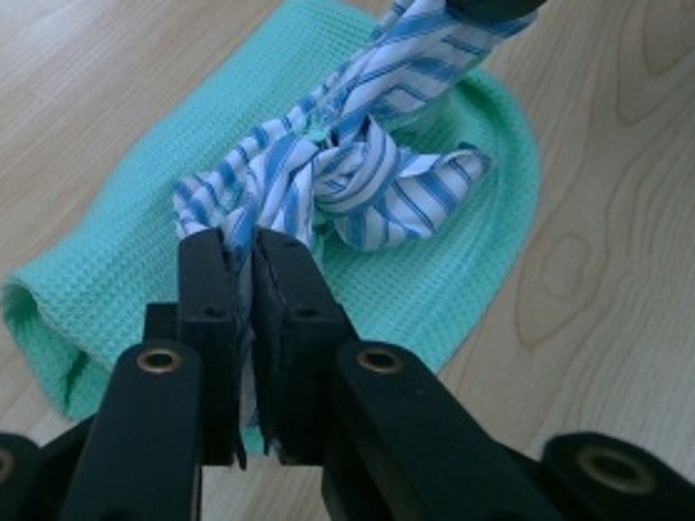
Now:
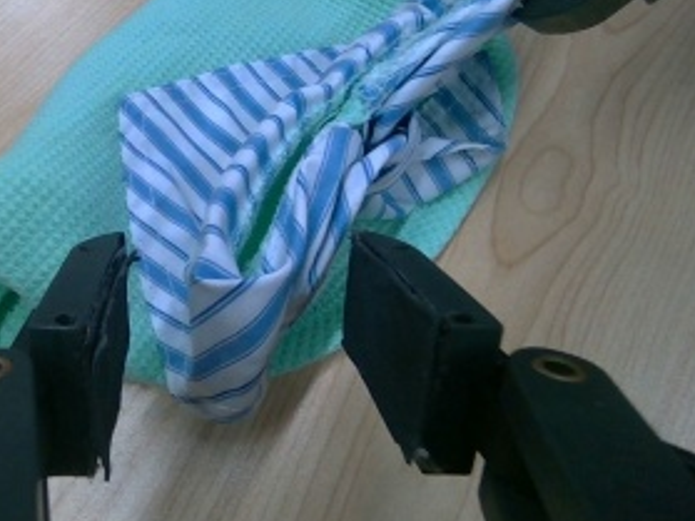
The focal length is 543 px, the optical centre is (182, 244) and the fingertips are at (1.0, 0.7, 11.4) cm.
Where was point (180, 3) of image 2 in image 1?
[226, 91]
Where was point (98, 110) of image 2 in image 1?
[155, 193]
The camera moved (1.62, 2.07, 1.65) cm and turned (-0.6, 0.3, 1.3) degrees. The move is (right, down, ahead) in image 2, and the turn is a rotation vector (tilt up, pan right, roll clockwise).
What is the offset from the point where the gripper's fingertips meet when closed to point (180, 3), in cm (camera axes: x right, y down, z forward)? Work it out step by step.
Match in image 1: (226, 91)
Lens distortion: small
Corrected for the turn = (226, 91) rotated by (0.6, -0.3, -1.3) degrees = (220, 84)
Parallax in y = 84 - 3 = 81 px
Pixels from centre = 84 - 244 = -160 px
Depth = (focal length × move down - pixels from centre × move ahead) / parallax = (543 × 2.07 - (-160) × 1.65) / 81 = (1124.01 - (-264)) / 81 = 1388.01 / 81 = 17.1 cm
Right of the camera = (x - centre x) × depth / focal length = (180 - 182) × 17.1 / 543 = -0.1 cm
Down from the camera = (y - centre y) × depth / focal length = (3 - 244) × 17.1 / 543 = -7.6 cm
Offset = (right, down, depth) - fingertips = (-0.1, -7.6, 17.1) - (1.0, 0.7, 11.4) = (-1.1, -8.3, 5.7) cm
Between the fingers? no
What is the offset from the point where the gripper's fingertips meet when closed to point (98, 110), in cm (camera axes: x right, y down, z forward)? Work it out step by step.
Match in image 1: (155, 193)
Lens distortion: small
Corrected for the turn = (155, 193) rotated by (0.6, -0.3, -1.3) degrees = (151, 188)
Parallax in y = 188 - 110 = 78 px
Pixels from centre = 188 - 244 = -56 px
Depth = (focal length × move down - pixels from centre × move ahead) / parallax = (543 × 2.07 - (-56) × 1.65) / 78 = (1124.01 - (-92.4)) / 78 = 1216.41 / 78 = 15.6 cm
Right of the camera = (x - centre x) × depth / focal length = (98 - 182) × 15.6 / 543 = -2.4 cm
Down from the camera = (y - centre y) × depth / focal length = (110 - 244) × 15.6 / 543 = -3.8 cm
Offset = (right, down, depth) - fingertips = (-2.4, -3.8, 15.6) - (1.0, 0.7, 11.4) = (-3.4, -4.5, 4.2) cm
Between the fingers? no
